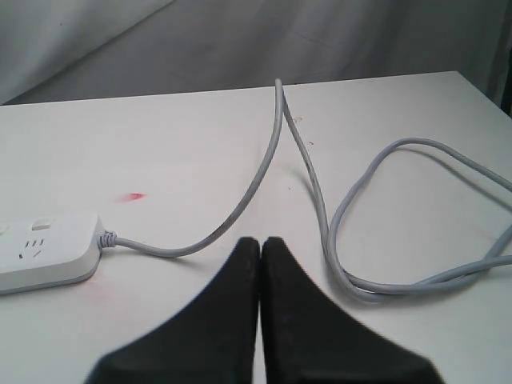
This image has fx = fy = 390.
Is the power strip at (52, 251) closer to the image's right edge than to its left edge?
No
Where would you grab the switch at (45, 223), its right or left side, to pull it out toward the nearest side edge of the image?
Left
